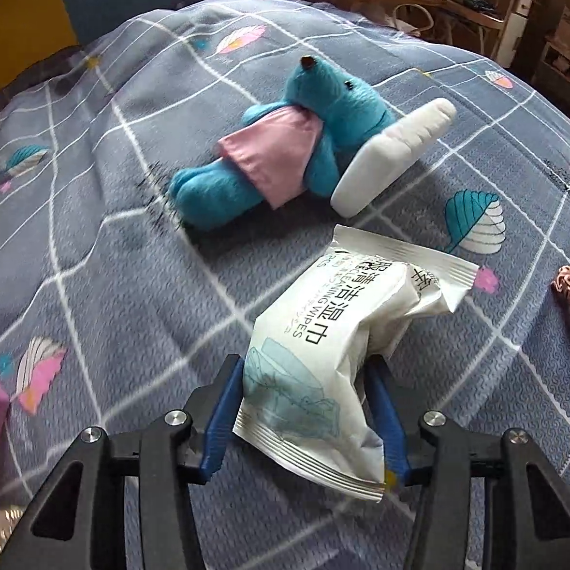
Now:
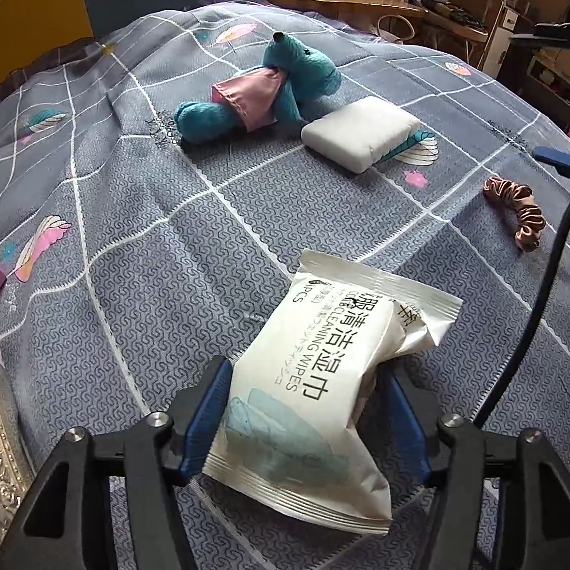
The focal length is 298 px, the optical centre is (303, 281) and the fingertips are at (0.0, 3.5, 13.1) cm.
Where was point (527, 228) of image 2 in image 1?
out of view
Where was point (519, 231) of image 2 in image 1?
out of view
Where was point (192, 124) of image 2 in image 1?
[196, 208]
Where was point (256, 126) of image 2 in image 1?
[283, 202]
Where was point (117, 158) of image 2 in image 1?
[104, 259]
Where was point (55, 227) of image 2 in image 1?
[49, 357]
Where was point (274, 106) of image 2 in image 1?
[307, 172]
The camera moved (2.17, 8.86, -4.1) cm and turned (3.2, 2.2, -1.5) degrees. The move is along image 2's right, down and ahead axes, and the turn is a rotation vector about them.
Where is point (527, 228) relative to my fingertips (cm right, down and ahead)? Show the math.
Match in image 1: out of view, so can't triangulate
Depth by eye ≈ 16.1 cm
Right of the camera ≈ 15.5 cm
Down from the camera ≈ -3.7 cm
Offset = (right, down, depth) − fingertips = (15.5, -3.7, 16.1) − (0.0, 3.5, 13.1) = (15.5, -7.2, 3.0) cm
Would the fingertips close on that exact spot? no
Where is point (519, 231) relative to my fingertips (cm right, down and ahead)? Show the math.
Match in image 1: out of view, so can't triangulate
Depth by eye ≈ 17.1 cm
Right of the camera ≈ 15.6 cm
Down from the camera ≈ -3.6 cm
Offset = (right, down, depth) − fingertips = (15.6, -3.6, 17.1) − (0.0, 3.5, 13.1) = (15.6, -7.1, 4.0) cm
Would the fingertips close on that exact spot? no
